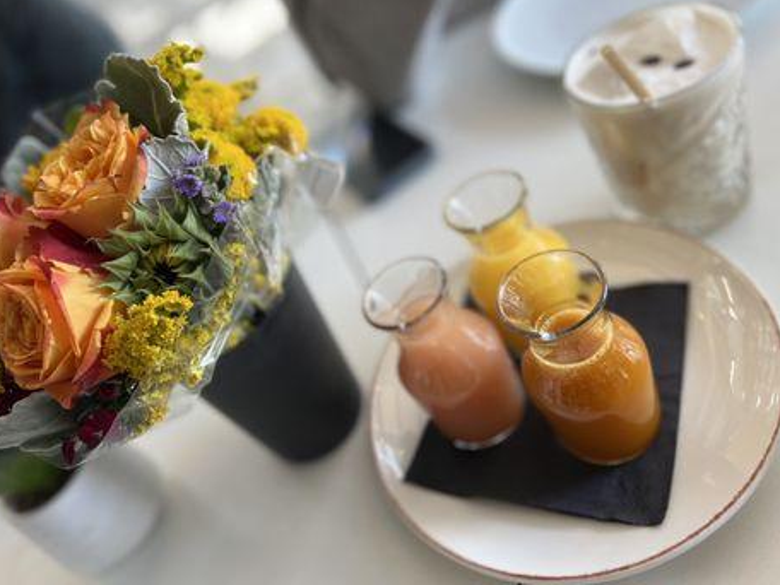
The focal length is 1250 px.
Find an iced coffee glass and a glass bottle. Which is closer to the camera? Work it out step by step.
Iced coffee glass: pixel (676, 117), depth ~ 55.7 cm
Glass bottle: pixel (582, 358), depth ~ 49.1 cm
Comparison: 49.1 < 55.7
Answer: glass bottle
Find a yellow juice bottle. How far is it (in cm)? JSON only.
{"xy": [503, 240], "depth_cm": 55.8}
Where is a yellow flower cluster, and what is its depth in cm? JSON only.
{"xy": [228, 118], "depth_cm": 52.7}
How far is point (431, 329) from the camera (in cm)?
52.8
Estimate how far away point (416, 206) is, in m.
0.722
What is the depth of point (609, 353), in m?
0.489
